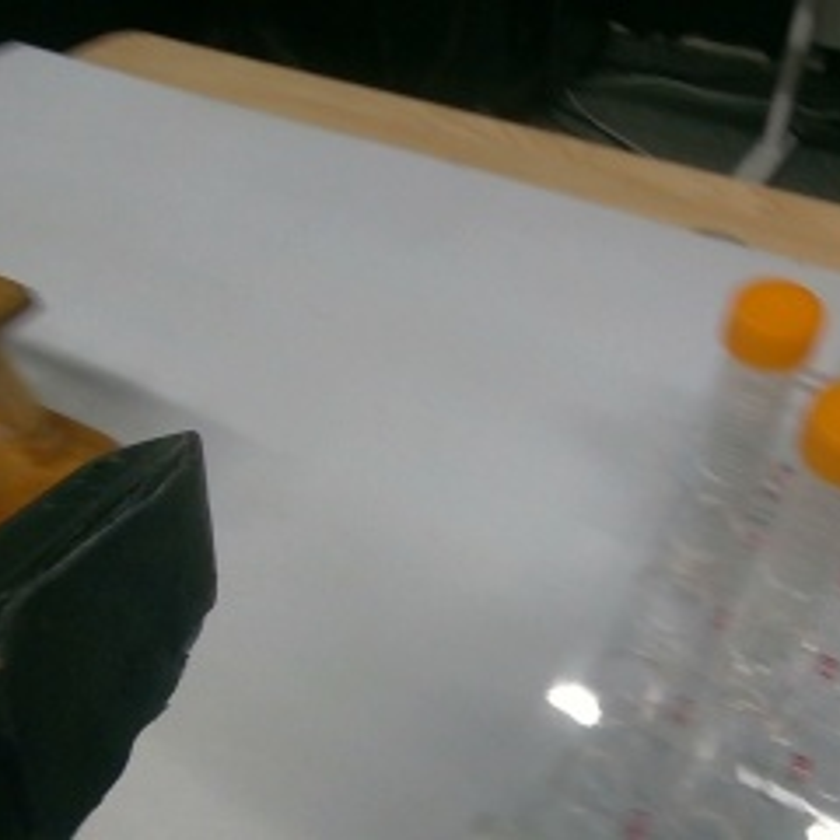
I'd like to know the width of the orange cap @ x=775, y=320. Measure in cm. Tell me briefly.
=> The real-world width of the orange cap @ x=775, y=320 is close to 2.0 centimeters.
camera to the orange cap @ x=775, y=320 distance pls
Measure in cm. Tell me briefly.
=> The camera is separated from the orange cap @ x=775, y=320 by 16.4 centimeters.
